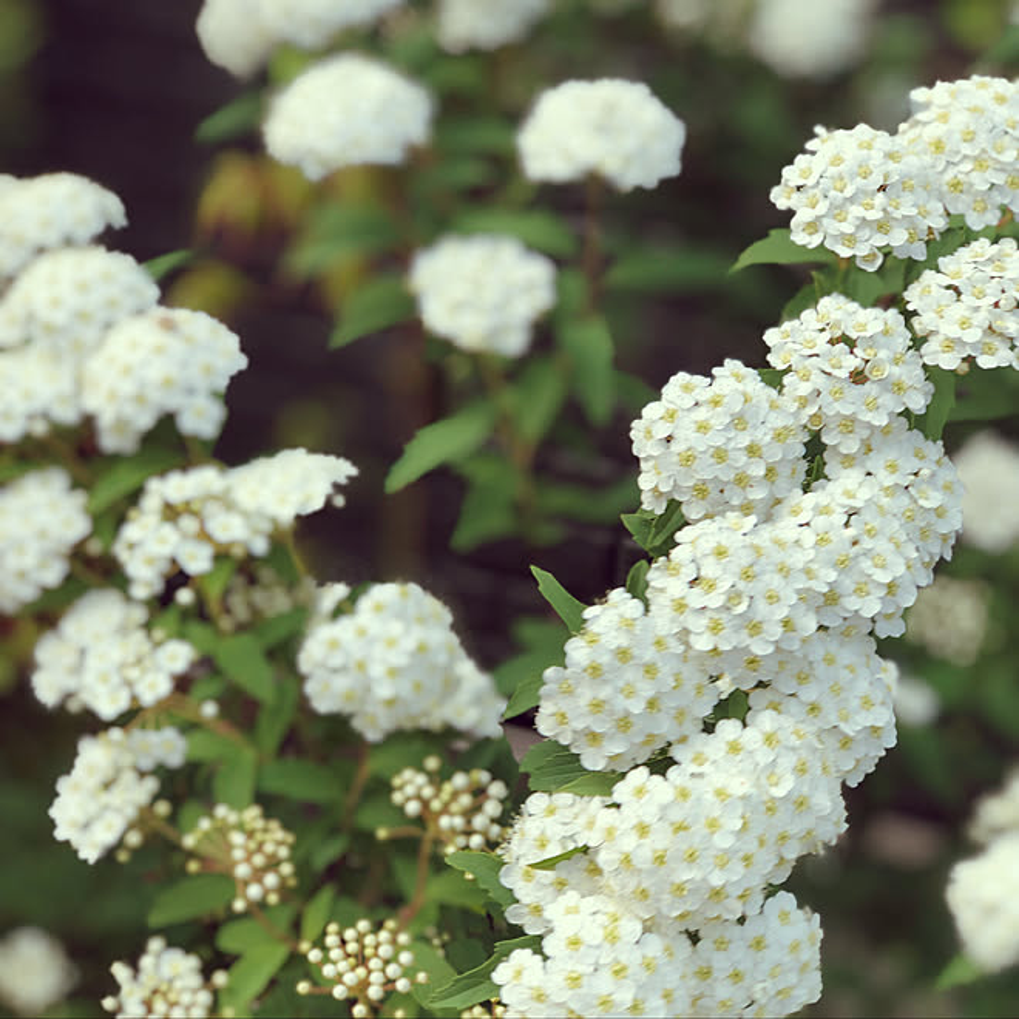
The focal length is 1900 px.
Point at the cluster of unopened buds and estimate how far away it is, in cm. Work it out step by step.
Location: (362, 965)
Edges: (297, 985), (413, 961)
Span in pixels = sqrt((413 - 297)^2 + (985 - 961)^2) = 118 px
Physical span: about 2.4 cm
Distance from the camera = focal length * physical span / span in pixels = 1900 * 2.4 / 118 = 38.6 cm
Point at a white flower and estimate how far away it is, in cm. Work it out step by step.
Location: (397, 667)
Edges: (306, 636), (504, 704)
Span in pixels = sqrt((504 - 306)^2 + (704 - 636)^2) = 209 px
Physical span: about 4.6 cm
Distance from the camera = focal length * physical span / span in pixels = 1900 * 4.6 / 209 = 41.8 cm
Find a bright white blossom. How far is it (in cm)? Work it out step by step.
Location: (221, 514)
Edges: (116, 555), (348, 462)
Span in pixels = sqrt((348 - 116)^2 + (555 - 462)^2) = 250 px
Physical span: about 5.5 cm
Distance from the camera = focal length * physical span / span in pixels = 1900 * 5.5 / 250 = 41.8 cm
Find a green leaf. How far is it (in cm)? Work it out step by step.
Location: (667, 270)
Edges: (605, 274), (727, 266)
Span in pixels = sqrt((727 - 605)^2 + (274 - 266)^2) = 122 px
Physical span: about 3.8 cm
Distance from the camera = focal length * physical span / span in pixels = 1900 * 3.8 / 122 = 59.2 cm
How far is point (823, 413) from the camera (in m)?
0.368
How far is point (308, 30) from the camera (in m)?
0.573
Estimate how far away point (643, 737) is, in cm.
35.5
